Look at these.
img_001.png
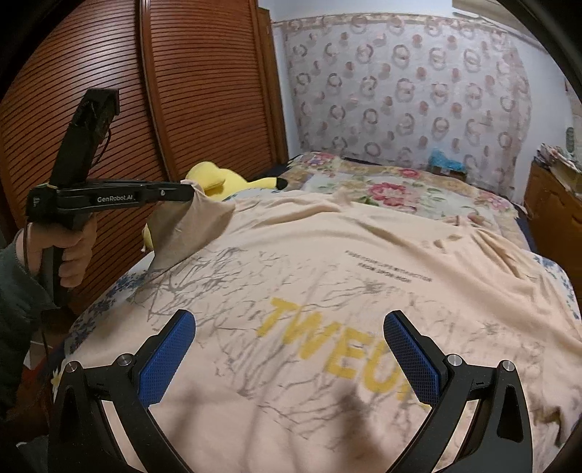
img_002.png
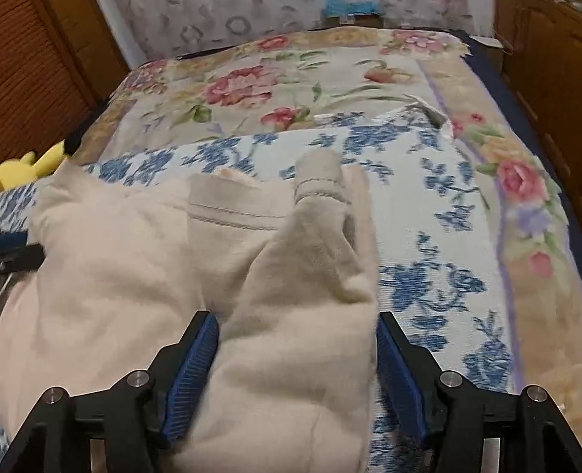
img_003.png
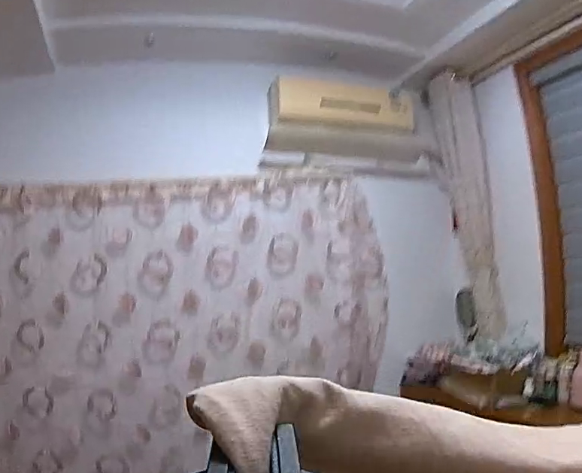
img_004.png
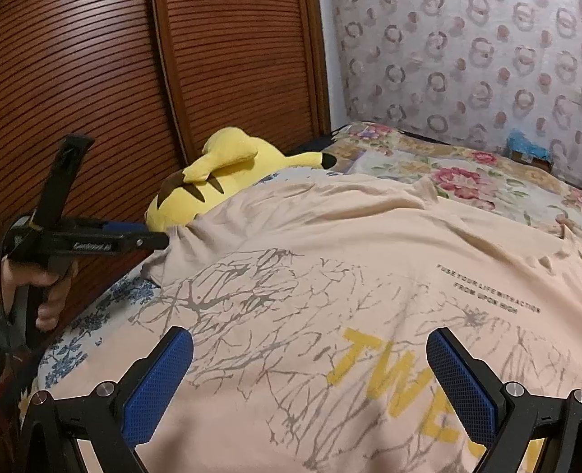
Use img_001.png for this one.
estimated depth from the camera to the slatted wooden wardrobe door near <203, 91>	78.8 centimeters.
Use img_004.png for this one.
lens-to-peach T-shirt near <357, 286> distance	23.4 centimeters.
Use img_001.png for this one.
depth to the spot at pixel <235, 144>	105.6 centimeters.
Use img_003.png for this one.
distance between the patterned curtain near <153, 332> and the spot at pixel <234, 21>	153.6 centimeters.
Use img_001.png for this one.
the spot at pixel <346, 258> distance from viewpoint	26.3 centimeters.
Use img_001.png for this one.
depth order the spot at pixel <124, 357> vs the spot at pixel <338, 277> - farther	The spot at pixel <338, 277>.
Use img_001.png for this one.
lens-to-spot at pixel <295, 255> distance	28.0 centimeters.
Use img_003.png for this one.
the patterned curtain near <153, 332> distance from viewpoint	205.4 centimeters.
